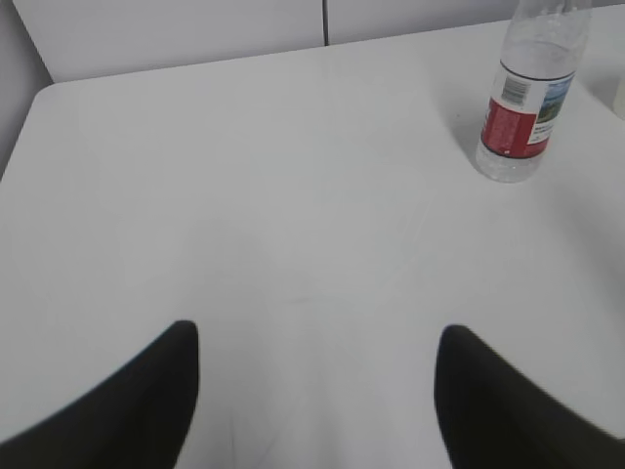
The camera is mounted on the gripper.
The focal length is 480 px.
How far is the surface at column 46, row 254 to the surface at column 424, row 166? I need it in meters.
0.321 m or so.
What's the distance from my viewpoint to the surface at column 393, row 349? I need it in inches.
It's about 12.1 in away.
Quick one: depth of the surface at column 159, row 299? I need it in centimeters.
I'd say 34.7 cm.
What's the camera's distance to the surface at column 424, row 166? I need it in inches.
It's about 16.6 in away.
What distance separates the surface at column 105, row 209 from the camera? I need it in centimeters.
41.6 cm from the camera.
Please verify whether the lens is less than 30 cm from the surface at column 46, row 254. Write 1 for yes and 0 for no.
0
